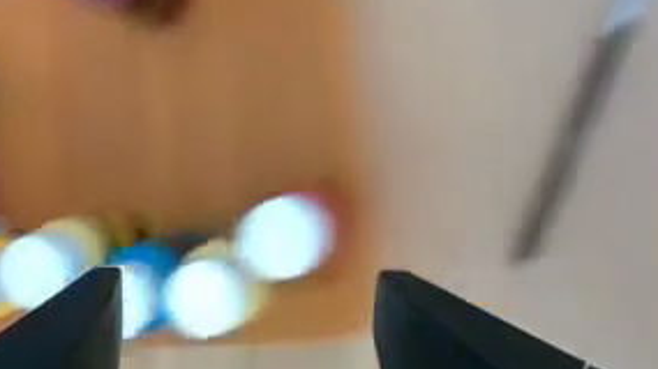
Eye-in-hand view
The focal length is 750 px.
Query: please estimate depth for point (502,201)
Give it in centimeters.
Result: about 34.1 centimeters
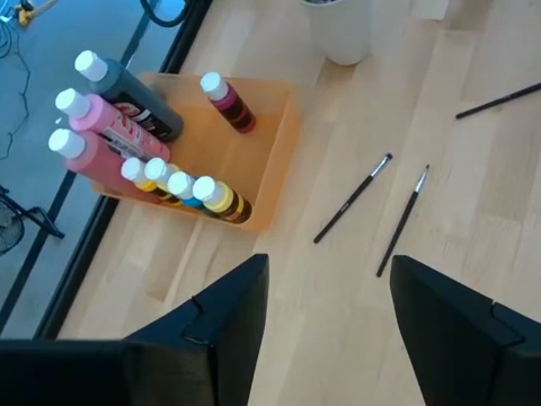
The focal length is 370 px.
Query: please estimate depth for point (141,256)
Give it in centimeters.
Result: about 52.0 centimeters
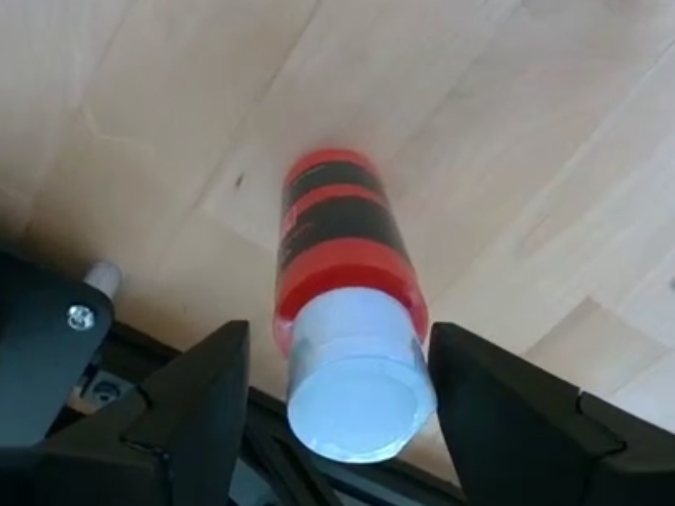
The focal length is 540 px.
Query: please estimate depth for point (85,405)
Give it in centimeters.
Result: about 20.7 centimeters
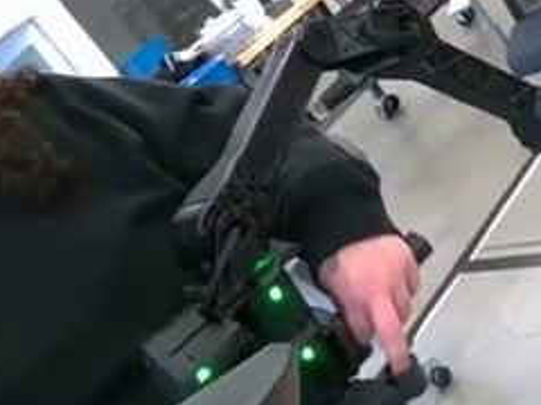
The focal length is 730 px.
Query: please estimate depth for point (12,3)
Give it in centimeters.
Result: about 469.6 centimeters
